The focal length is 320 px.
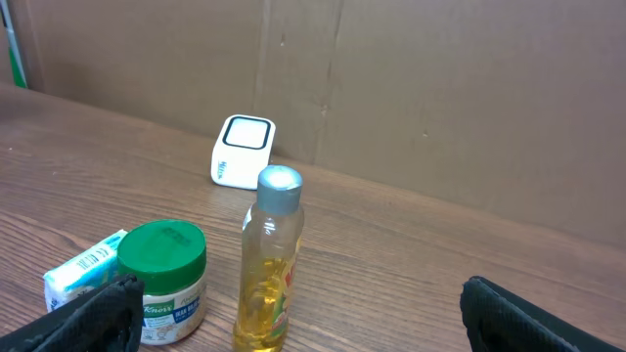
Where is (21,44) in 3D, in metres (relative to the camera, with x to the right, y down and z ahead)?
(-0.740, -0.333, 0.806)

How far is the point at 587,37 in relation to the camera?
46.1 cm

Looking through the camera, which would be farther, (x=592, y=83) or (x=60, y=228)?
(x=592, y=83)

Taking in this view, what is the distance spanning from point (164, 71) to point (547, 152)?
30.06 inches

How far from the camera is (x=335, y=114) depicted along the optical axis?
61.2 cm

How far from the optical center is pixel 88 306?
72 mm

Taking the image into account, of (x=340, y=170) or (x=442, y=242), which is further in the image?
(x=340, y=170)

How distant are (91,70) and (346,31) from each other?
634 millimetres

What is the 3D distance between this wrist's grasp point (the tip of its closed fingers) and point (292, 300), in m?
0.252

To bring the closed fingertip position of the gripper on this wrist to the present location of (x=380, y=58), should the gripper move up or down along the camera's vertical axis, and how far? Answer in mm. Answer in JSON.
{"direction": "up", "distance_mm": 238}

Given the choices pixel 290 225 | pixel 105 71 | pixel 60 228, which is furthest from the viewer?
pixel 105 71

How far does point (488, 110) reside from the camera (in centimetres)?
53.2

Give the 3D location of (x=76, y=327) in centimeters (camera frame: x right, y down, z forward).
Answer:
(-5.1, 3.3, 6.8)

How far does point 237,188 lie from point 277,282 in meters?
0.305

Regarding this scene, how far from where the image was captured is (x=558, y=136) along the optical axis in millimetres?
515

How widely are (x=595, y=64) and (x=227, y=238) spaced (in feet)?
1.928

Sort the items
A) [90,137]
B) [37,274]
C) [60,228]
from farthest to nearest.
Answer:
[90,137], [60,228], [37,274]

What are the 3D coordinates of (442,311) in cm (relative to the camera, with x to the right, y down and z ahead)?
(14.6, 15.1, 34.6)

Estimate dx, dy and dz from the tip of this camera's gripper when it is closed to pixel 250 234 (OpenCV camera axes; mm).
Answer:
(-41, 7, 128)

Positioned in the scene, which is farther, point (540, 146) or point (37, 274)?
point (540, 146)

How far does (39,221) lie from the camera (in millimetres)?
372

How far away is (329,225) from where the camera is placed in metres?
0.466

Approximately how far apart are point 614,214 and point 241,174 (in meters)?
0.630

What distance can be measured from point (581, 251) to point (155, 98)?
34.79 inches

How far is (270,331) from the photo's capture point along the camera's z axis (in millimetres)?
256

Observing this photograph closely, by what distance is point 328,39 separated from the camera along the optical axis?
0.567 meters

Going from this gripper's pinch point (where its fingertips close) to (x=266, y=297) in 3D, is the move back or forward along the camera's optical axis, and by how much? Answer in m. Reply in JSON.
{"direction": "forward", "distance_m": 0.144}
